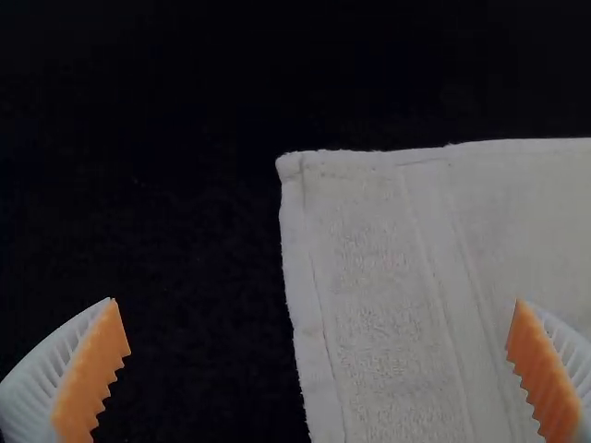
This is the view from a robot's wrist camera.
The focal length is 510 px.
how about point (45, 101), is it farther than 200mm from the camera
Yes
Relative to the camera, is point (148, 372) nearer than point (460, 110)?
Yes
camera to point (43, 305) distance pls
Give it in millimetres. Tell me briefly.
Depth: 201mm.
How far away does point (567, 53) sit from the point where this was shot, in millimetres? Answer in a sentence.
Point (567, 53) sits about 326mm away.
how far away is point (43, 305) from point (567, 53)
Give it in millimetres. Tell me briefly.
approx 382mm
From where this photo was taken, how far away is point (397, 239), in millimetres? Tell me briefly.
231mm, roughly.
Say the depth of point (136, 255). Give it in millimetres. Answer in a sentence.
I'd say 218mm.
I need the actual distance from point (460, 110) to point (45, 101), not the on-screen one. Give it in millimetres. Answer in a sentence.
That's roughly 254mm.
